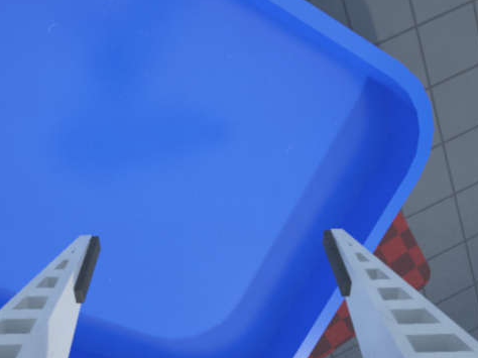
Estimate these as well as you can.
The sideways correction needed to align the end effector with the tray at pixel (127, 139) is 4 centimeters to the left.
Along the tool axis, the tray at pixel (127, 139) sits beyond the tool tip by 6 centimeters.
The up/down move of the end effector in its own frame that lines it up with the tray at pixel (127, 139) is 1 centimeter up.
